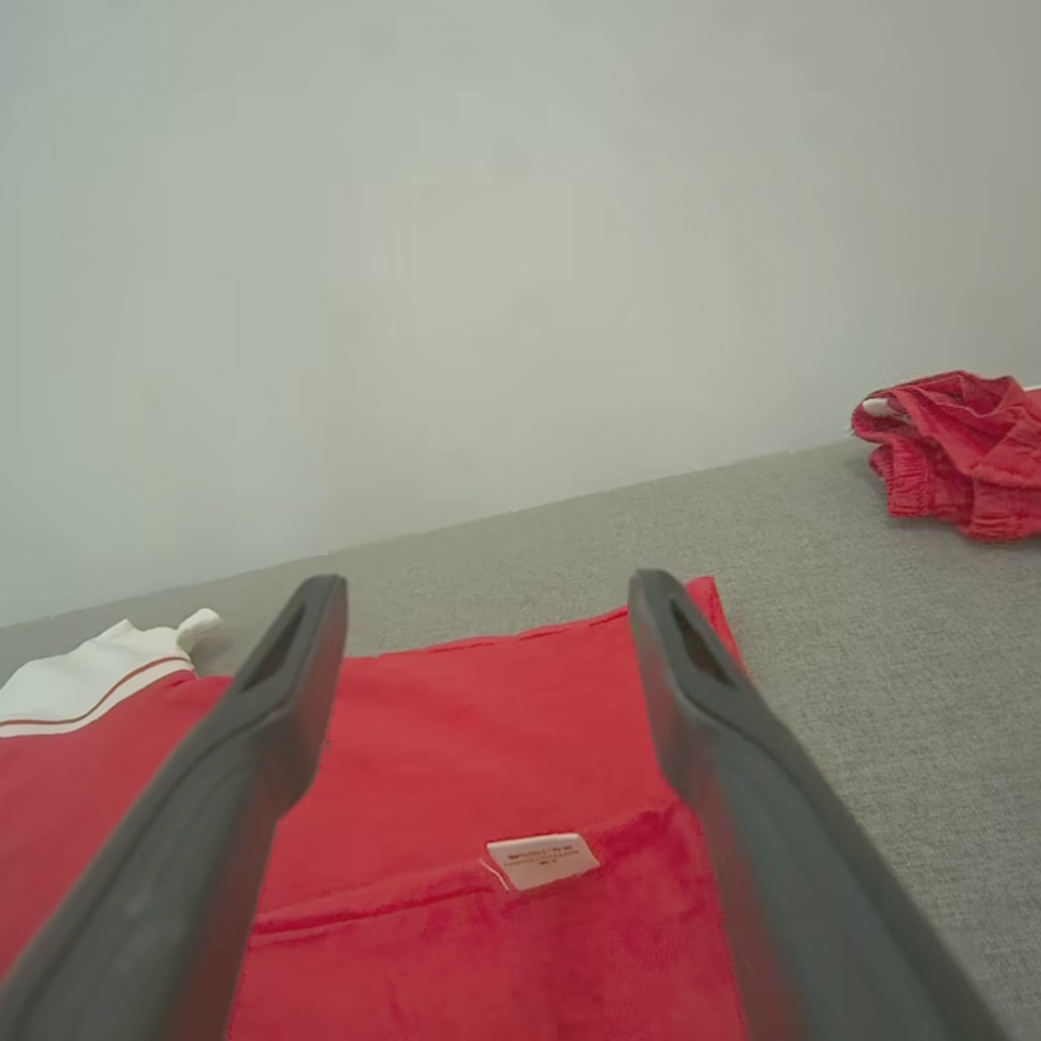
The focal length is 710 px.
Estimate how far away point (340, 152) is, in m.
0.563
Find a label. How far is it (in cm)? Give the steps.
Pixel: (547, 858)
Endpoints: (500, 867), (592, 854)
Span in pixels = √((592 - 500)² + (867 - 854)²) = 93 px
True span ≈ 2.7 cm
Distance = focal length × true span / span in pixels = 710 × 2.7 / 93 = 20.6 cm
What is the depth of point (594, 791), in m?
0.242
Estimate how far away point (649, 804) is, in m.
0.229
